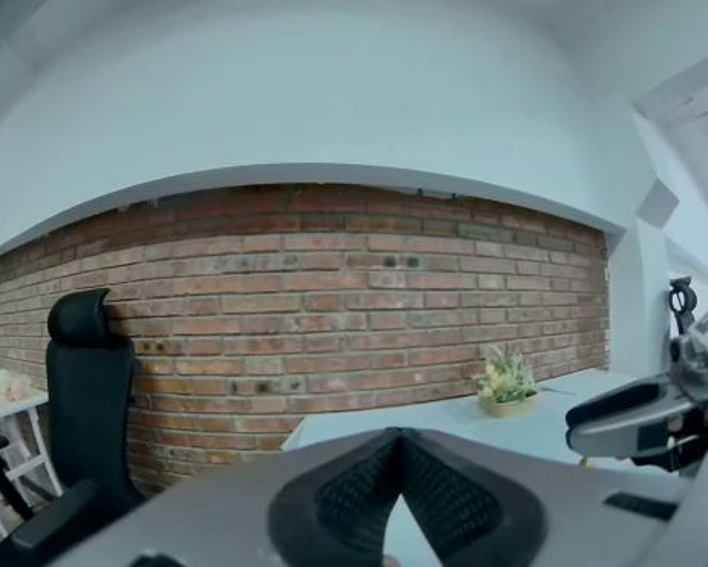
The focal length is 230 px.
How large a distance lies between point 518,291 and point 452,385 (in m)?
0.42

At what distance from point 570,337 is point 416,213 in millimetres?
823

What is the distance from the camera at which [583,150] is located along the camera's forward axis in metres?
0.64

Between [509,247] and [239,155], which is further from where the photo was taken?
[509,247]

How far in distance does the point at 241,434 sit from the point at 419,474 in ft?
2.45

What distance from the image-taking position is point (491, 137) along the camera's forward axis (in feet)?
2.00

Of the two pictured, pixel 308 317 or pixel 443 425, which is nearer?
pixel 443 425

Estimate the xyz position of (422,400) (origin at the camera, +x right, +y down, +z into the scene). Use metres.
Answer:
(0.201, 0.361, 0.629)

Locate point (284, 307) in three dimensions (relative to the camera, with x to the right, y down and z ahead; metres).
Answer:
(-0.198, 0.064, 0.656)

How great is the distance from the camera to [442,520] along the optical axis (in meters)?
0.05

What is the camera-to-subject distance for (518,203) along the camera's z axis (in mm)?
666

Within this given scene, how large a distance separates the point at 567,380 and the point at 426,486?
0.99 meters

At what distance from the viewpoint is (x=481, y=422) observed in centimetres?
46.1

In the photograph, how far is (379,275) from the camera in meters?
0.68

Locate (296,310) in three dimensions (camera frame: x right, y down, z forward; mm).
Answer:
(-163, 74, 656)

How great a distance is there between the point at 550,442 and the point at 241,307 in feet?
2.80

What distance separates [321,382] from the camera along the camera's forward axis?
629mm

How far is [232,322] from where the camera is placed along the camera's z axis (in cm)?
64.5

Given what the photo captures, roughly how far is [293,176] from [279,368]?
1.745 feet

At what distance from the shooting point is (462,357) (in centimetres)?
65.4

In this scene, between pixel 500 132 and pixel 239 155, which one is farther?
pixel 500 132
